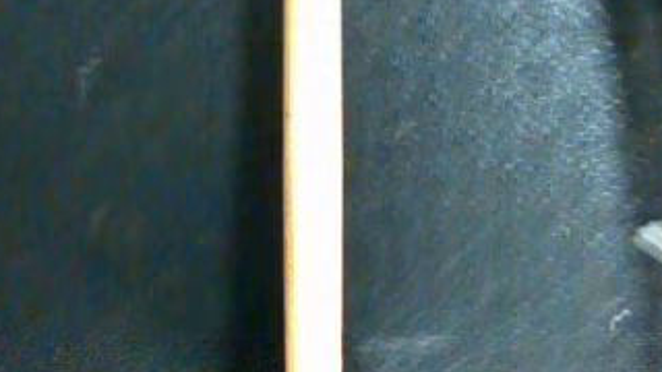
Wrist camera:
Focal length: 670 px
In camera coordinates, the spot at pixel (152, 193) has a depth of 9 centimeters.
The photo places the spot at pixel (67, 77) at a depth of 9 centimeters.
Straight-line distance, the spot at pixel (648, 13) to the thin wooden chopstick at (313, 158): 4 centimeters.
